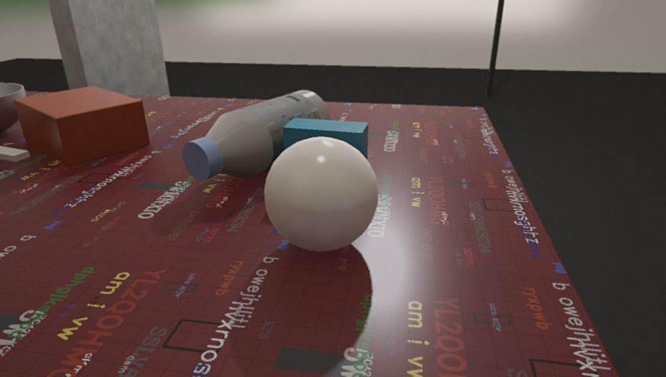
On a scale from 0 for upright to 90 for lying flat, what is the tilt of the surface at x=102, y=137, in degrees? 0°
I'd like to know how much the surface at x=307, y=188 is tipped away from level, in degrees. 63°
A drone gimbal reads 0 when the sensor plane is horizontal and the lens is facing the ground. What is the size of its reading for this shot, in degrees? 65°
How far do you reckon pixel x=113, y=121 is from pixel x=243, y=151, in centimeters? 15.7 cm
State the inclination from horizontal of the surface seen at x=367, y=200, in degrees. 78°
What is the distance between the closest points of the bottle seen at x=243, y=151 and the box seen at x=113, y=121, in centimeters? 10.6 cm
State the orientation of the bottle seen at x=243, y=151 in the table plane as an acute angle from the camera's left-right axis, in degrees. 55°
